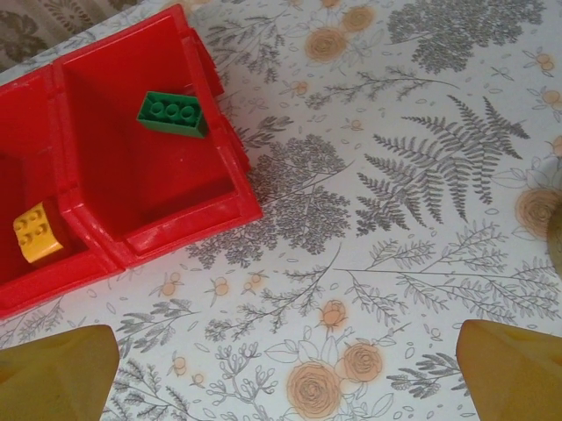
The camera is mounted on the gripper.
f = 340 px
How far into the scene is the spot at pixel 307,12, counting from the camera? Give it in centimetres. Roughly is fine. 35 cm
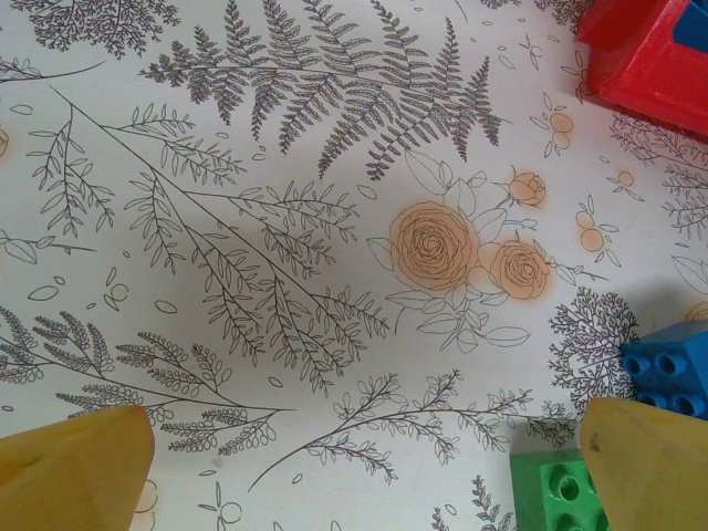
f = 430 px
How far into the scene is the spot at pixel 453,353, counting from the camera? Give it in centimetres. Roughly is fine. 17 cm
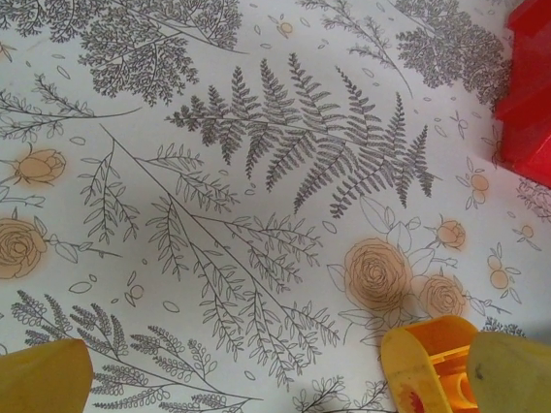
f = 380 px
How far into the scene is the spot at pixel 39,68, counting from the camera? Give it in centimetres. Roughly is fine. 19 cm
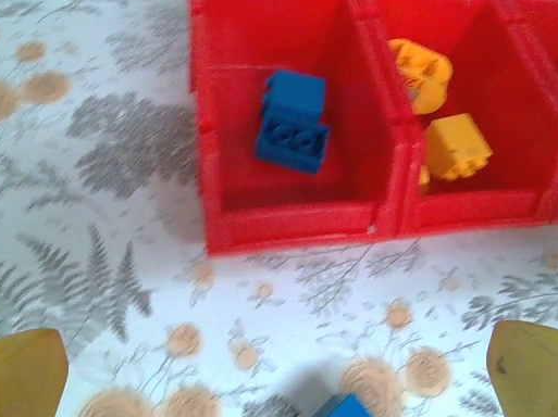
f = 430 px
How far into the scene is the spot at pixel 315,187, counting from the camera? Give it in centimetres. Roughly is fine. 31 cm
